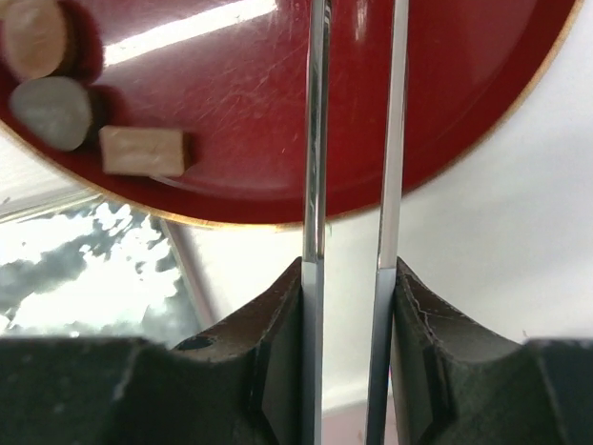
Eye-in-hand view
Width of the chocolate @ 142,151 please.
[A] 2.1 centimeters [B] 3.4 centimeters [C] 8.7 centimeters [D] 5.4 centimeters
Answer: A
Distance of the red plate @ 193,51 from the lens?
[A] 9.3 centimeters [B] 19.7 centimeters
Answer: B
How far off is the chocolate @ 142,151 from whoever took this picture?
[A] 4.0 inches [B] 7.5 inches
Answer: B
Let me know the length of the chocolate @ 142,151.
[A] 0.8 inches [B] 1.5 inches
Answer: B
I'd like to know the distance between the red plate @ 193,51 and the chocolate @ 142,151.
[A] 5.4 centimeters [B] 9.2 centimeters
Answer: A
